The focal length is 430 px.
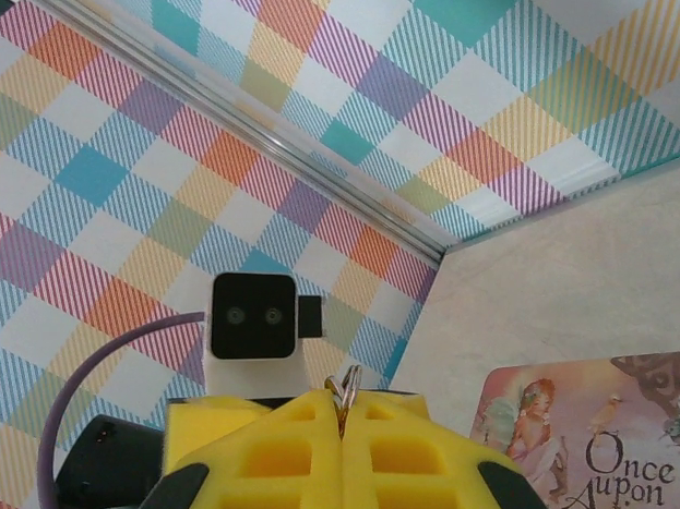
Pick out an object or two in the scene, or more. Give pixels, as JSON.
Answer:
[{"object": "key", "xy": [346, 383]}]

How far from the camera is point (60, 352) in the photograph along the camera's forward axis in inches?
26.47

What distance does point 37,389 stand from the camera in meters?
0.651

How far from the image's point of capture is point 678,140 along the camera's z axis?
1.615 feet

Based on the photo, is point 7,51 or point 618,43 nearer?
point 618,43

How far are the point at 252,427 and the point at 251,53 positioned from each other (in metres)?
0.728

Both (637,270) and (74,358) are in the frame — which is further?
(74,358)

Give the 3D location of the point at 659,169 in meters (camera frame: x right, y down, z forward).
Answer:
(0.384, -0.102, 0.515)

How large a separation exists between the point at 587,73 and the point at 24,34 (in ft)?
2.963

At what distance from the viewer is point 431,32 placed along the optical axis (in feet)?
1.720

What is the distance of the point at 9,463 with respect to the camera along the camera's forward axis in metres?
0.619

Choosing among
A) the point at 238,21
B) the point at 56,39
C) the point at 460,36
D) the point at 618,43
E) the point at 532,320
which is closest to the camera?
the point at 618,43

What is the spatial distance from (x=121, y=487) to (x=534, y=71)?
0.560 meters

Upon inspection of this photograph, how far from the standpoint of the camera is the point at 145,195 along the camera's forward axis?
0.772 m

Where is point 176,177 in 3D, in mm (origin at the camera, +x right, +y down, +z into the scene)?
(-307, -145, 798)

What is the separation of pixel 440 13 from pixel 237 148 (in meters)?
0.484

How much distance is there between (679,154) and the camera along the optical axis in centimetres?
50.4

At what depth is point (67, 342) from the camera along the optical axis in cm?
67.9
